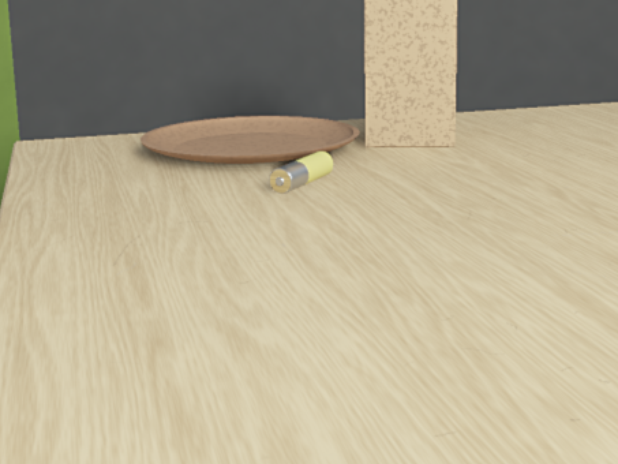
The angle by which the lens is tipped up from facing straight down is 74 deg.
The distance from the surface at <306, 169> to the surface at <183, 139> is 0.16 m.
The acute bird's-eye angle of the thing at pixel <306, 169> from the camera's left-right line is 62 deg.
